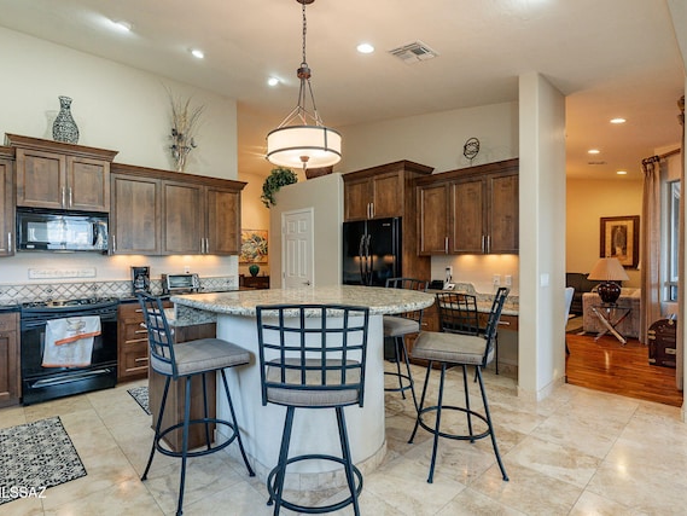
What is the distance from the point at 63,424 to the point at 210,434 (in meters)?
1.33

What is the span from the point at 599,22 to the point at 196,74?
386 centimetres

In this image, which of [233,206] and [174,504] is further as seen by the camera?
[233,206]

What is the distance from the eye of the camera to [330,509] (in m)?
1.86

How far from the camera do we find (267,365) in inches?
77.6

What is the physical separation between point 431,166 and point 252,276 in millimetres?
4878

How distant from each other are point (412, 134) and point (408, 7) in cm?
258

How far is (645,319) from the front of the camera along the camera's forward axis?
6.55 m

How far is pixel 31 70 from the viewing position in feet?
12.5

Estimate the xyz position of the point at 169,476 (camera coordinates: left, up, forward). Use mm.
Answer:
(1073, -1347, 2440)

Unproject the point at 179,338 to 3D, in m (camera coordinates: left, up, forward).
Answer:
(1.10, -0.54, 2.65)

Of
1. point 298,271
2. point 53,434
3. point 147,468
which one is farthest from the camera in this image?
point 298,271

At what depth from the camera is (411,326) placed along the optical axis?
10.5 ft

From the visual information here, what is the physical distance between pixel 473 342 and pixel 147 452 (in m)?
2.34

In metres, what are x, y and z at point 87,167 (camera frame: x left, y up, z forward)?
(2.52, 0.89, 3.87)

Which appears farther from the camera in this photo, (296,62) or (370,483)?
(296,62)

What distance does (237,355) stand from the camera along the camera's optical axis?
2.34m

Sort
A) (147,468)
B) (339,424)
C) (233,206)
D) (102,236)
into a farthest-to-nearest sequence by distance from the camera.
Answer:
(233,206) → (102,236) → (147,468) → (339,424)

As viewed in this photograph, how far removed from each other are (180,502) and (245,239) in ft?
24.1

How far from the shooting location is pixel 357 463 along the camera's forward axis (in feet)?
8.00

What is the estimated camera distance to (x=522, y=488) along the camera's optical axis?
2397mm

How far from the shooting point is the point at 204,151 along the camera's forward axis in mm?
5110

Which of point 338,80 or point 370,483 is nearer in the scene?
point 370,483
